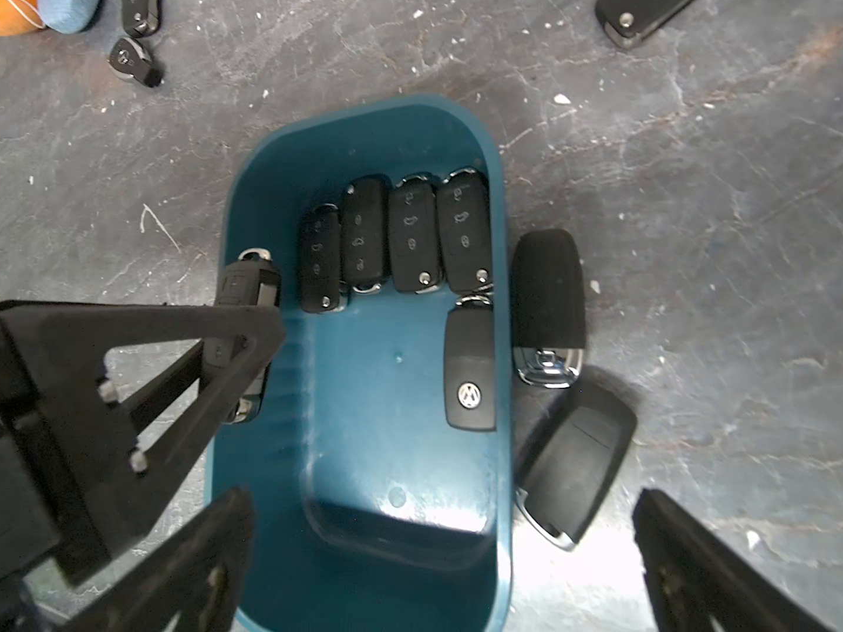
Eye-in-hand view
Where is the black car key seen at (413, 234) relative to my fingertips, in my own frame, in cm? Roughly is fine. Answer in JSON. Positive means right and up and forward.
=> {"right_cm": -2, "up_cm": 1, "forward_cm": 16}
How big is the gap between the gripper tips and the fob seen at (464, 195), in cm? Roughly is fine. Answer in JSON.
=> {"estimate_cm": 16}
